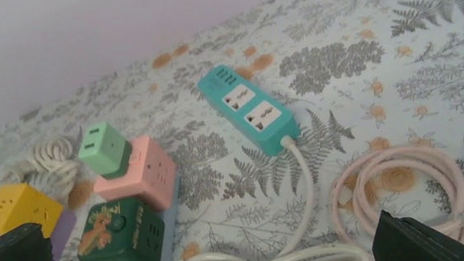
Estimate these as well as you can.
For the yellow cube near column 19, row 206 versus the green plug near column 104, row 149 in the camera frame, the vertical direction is down.
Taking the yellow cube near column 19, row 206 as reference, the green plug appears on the right side in the photo.
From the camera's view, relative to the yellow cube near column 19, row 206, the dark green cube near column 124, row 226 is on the right.
